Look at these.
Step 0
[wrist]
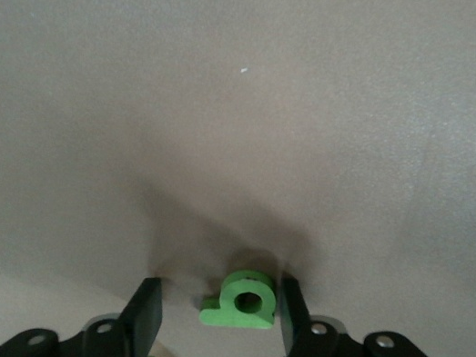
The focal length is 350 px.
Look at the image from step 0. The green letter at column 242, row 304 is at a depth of 0.152 m.
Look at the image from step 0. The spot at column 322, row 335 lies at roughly 0.111 m from the camera.
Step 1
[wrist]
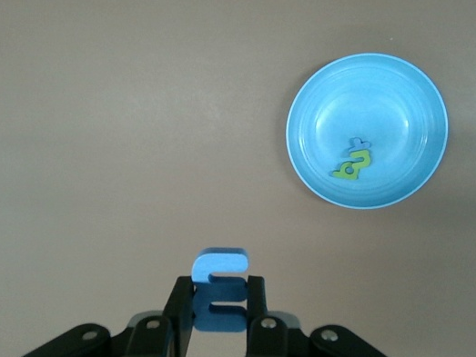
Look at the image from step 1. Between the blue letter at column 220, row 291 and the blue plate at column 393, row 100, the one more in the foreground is the blue letter.
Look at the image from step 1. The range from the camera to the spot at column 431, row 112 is 0.440 m.
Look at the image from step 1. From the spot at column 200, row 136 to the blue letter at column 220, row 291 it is 0.388 m.
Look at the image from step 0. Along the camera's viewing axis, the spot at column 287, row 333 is 0.131 m out.
